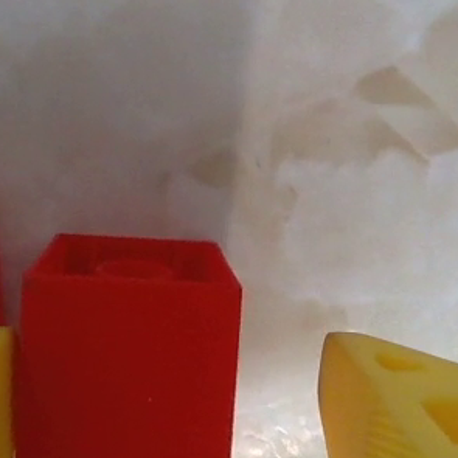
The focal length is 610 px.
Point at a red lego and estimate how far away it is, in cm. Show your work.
Pixel: (126, 354)
Edges: (16, 368), (235, 380)
Span in pixels = √((235 - 16)² + (380 - 368)²) = 219 px
Physical span ≈ 3.0 cm
Depth = focal length · physical span / span in pixels = 610 · 3.0 / 219 = 8.4 cm
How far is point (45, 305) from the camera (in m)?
0.08
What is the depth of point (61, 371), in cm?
8.4
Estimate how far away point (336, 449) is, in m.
0.09
